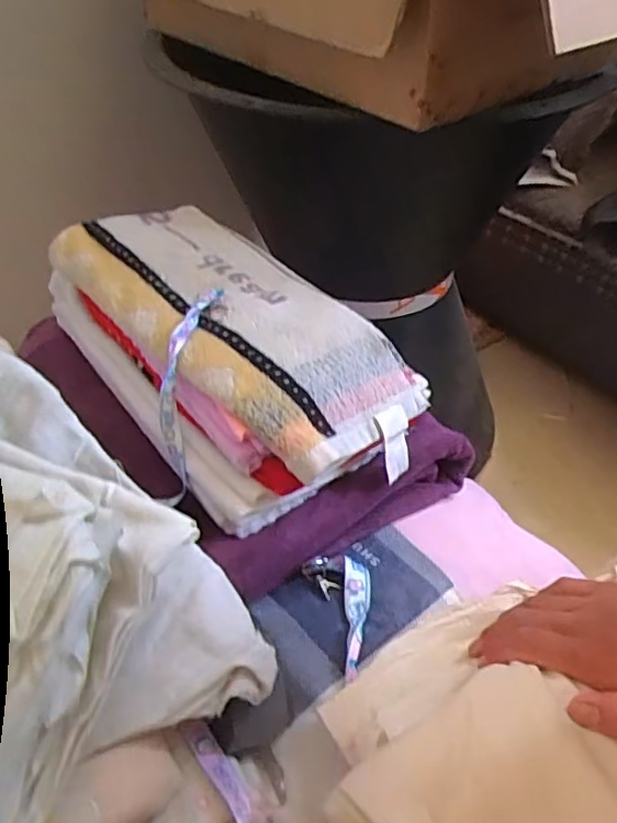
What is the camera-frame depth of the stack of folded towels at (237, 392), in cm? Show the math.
Opposite edges: (72, 224), (297, 507)
Actual size across the view ≈ 31.7 cm
Size in the image = √((297 − 72)² + (507 − 224)²) = 362 px
Focal length ≈ 640 px
Depth = focal length × actual size / size in the image = 640 × 31.7 / 362 = 56.0 cm
